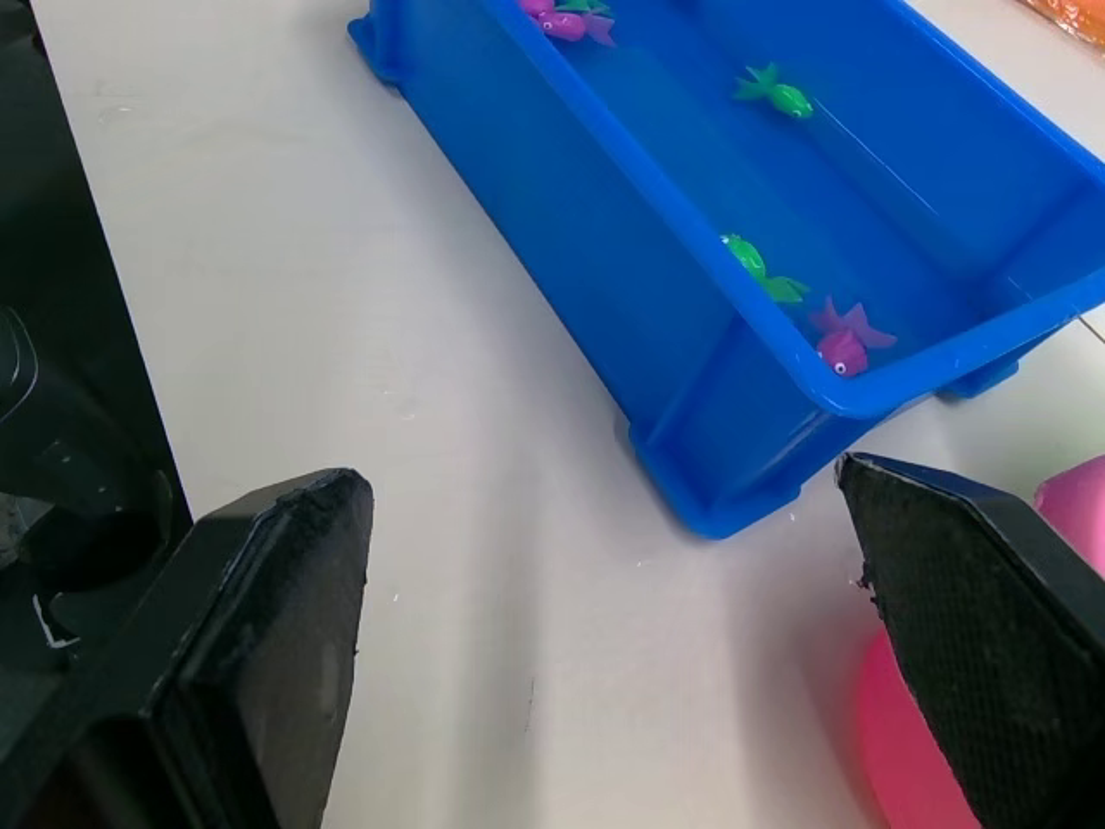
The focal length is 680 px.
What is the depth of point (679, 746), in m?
0.192
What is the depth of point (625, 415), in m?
0.247
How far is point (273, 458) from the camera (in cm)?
21.1
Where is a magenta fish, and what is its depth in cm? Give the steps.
Position in the image: (850, 335)
Opposite edges: (822, 311), (868, 357)
Span in pixels = √((868 − 822)² + (357 − 311)²) = 65 px
Real span ≈ 2.7 cm
Distance = focal length × real span ÷ span in pixels = 680 × 2.7 ÷ 65 = 28.2 cm
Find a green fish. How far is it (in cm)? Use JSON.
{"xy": [788, 99], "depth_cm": 34.4}
